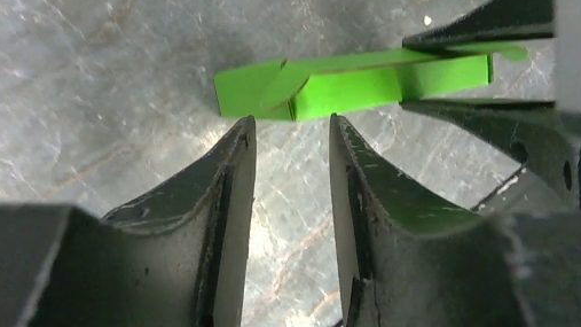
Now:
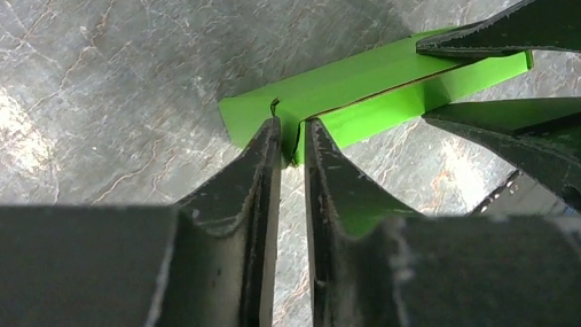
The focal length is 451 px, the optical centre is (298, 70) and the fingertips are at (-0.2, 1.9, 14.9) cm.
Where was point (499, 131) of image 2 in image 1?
[465, 106]
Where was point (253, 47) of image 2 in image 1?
[254, 50]
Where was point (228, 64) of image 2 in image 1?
[231, 62]
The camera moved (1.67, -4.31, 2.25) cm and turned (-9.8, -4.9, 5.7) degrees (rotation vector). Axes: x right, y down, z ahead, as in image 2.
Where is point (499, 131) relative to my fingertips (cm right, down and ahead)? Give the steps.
In image 1: (465, 106)
Lens distortion: small
With the camera's turn undone = (465, 106) rotated by (9.8, 4.9, -5.7) degrees = (510, 9)
Disparity in y = 9 − 131 = -122 px
Pixels from centre = 9 − 70 = -61 px
Depth = (focal length × move down − pixels from centre × move ahead) / disparity = (451 × (-4.31) − (-61) × 2.25) / (-122) = (-1943.81 − (-137.25)) / (-122) = -1806.56 / (-122) = 14.8 cm
Right of the camera = (x − centre x) × depth / focal length = (499 − 298) × 14.8 / 451 = 6.6 cm
Down from the camera = (y − centre y) × depth / focal length = (131 − 70) × 14.8 / 451 = 2.0 cm
From the fingertips = (right, down, depth) − fingertips = (6.6, 2.0, 14.8) − (-0.2, 1.9, 14.9) = (6.8, 0.1, -0.1) cm
Would closing now pinch that exact spot? no
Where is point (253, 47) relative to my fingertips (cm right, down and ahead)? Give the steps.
In image 1: (254, 50)
Lens distortion: small
With the camera's turn undone = (254, 50) rotated by (9.8, 4.9, -5.7) degrees = (287, -26)
Disparity in y = -26 − 47 = -73 px
Pixels from centre = -26 − 70 = -96 px
Depth = (focal length × move down − pixels from centre × move ahead) / disparity = (451 × (-4.31) − (-96) × 2.25) / (-73) = (-1943.81 − (-216)) / (-73) = -1727.81 / (-73) = 23.7 cm
Right of the camera = (x − centre x) × depth / focal length = (253 − 298) × 23.7 / 451 = -2.4 cm
Down from the camera = (y − centre y) × depth / focal length = (47 − 70) × 23.7 / 451 = -1.2 cm
From the fingertips = (right, down, depth) − fingertips = (-2.4, -1.2, 23.7) − (-0.2, 1.9, 14.9) = (-2.2, -3.1, 8.8) cm
Would closing now pinch that exact spot? no
